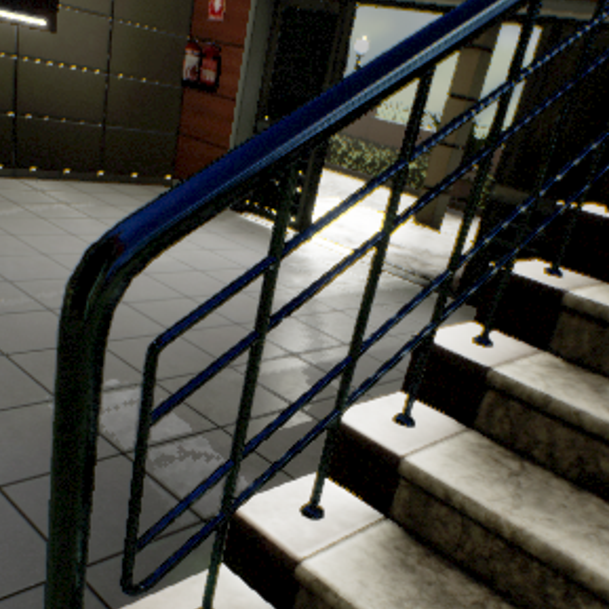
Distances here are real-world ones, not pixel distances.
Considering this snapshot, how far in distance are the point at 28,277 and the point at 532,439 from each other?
3555 millimetres

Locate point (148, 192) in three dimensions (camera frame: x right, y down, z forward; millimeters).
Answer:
(-1780, -1179, 7868)

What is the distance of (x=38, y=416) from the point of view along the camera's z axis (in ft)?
8.77

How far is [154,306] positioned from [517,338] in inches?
109

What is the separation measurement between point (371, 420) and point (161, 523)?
0.67m

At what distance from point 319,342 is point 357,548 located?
2.86 metres

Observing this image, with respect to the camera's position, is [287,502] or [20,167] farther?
[20,167]

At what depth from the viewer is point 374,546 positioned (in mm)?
1429

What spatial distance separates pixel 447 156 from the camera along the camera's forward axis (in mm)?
12652

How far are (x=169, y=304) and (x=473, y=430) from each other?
2957 millimetres

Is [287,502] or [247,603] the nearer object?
[247,603]

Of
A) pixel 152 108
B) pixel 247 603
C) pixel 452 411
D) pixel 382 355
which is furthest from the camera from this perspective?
pixel 152 108

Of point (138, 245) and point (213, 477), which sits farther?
point (213, 477)

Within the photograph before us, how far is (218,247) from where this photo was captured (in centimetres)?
609

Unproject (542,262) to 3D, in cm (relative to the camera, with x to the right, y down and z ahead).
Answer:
(73, -11, 218)

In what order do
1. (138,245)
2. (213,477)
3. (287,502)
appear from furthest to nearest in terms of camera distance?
(287,502), (213,477), (138,245)

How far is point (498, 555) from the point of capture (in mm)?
1364

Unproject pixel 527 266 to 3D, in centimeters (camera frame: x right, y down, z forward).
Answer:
(64, -9, 205)

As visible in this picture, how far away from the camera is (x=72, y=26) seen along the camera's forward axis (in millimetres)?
7108

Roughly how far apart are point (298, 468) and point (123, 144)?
6.06m

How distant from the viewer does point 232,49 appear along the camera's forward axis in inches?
303

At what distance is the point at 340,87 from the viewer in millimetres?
1097

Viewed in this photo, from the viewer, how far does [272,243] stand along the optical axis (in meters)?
1.11
